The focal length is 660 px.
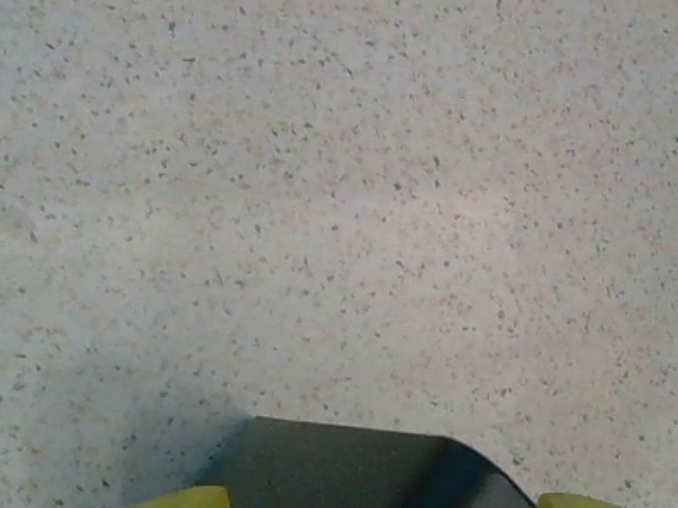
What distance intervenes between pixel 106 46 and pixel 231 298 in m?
0.119

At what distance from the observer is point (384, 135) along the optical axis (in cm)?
32.6

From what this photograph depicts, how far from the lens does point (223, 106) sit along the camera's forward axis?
301mm

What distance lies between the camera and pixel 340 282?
0.306 meters

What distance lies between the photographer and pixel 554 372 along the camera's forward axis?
337mm

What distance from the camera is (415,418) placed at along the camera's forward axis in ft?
1.008

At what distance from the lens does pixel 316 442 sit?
0.639ft

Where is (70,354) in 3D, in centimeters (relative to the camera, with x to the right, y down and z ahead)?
(-10.5, 4.0, 26.3)

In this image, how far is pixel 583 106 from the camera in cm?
37.3

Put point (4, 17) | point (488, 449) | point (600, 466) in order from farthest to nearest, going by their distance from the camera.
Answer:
point (600, 466), point (488, 449), point (4, 17)

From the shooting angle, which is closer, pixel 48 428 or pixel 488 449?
pixel 48 428

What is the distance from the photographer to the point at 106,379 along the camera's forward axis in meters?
0.266

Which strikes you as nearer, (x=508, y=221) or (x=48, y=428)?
(x=48, y=428)

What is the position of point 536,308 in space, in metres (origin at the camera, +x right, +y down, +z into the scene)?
(0.103, 0.028, 0.340)

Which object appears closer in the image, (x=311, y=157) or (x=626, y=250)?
(x=311, y=157)

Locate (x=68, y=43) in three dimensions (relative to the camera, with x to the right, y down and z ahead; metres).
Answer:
(-0.112, -0.087, 0.283)

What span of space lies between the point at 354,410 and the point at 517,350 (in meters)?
0.093

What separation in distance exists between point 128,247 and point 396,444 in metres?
0.167

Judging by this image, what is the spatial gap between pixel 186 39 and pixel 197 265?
0.101 metres

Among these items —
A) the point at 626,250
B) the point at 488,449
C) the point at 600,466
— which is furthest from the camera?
the point at 626,250

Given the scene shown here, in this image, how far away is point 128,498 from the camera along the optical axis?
0.856 feet

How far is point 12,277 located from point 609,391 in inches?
11.53

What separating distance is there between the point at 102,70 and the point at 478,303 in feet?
0.663
